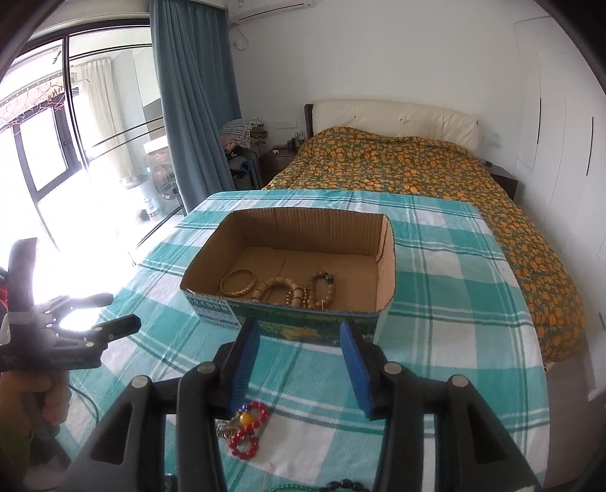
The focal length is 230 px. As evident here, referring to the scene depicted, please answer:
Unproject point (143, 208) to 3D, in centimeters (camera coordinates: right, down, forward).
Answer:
(-206.0, -71.0, 253.0)

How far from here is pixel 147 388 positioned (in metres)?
0.061

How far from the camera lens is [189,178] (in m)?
1.640

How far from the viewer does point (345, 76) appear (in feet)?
5.503

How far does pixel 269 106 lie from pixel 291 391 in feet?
8.653

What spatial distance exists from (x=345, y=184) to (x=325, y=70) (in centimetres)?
140.3

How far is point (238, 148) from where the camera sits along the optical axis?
2057mm

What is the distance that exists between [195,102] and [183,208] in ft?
3.124

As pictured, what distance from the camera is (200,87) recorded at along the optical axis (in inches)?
53.76

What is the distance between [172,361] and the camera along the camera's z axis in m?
0.298

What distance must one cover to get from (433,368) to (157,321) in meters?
0.452

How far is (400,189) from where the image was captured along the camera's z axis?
1280 millimetres

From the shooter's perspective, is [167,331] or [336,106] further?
[336,106]

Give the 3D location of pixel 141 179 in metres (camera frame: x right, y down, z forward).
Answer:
(-1.945, -1.016, 2.258)

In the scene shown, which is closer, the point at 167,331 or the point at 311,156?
the point at 167,331

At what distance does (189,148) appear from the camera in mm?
1497

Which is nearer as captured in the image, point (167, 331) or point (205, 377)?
point (205, 377)

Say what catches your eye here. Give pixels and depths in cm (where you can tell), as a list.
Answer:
- open cardboard box (386, 261)
- amber bead (246, 418): 22.0 cm
- bed (417, 167): 156.7 cm
- table cloth (455, 303): 31.3 cm
- blue curtain (189, 95): 131.6 cm
- gold bangle (238, 282)
